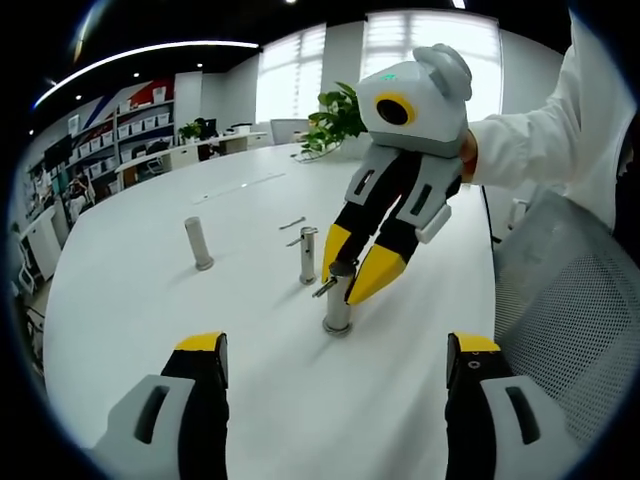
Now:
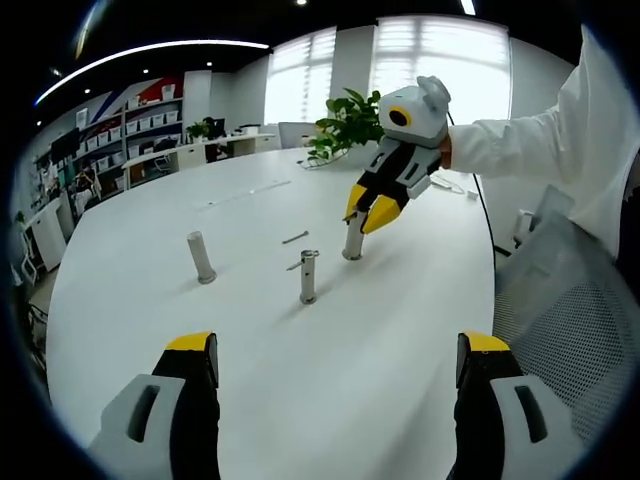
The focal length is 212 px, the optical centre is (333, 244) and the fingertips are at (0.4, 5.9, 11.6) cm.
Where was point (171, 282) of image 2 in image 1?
[169, 272]
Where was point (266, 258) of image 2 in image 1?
[263, 244]
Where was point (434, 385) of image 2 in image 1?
[432, 379]
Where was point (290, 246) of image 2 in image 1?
[287, 231]
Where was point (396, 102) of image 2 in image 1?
[387, 86]
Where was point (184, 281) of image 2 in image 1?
[182, 269]
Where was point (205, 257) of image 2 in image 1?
[203, 244]
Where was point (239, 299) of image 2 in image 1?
[238, 283]
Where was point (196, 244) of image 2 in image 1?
[194, 229]
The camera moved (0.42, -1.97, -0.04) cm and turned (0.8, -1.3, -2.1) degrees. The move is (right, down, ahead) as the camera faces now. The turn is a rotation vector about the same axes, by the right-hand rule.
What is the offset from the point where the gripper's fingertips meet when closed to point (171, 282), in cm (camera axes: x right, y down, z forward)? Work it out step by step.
Same point in image 1: (169, 272)
Lens distortion: too large to triangulate
Estimated depth: about 22.2 cm
Right of the camera: about -21.9 cm
Down from the camera: about 5.2 cm
From the fingertips = (right, down, depth) - fingertips = (-21.9, 5.2, 22.2) - (0.4, 5.9, 11.6) = (-22.3, -0.7, 10.6) cm
Would the fingertips close on that exact spot? no
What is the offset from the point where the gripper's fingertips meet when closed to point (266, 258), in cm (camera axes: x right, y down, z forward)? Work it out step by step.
Same point in image 1: (263, 244)
Lens distortion: too large to triangulate
Estimated depth: about 29.1 cm
Right of the camera: about -9.5 cm
Down from the camera: about 2.0 cm
From the fingertips = (right, down, depth) - fingertips = (-9.5, 2.0, 29.1) - (0.4, 5.9, 11.6) = (-9.9, -3.9, 17.5) cm
Would the fingertips close on that exact spot? no
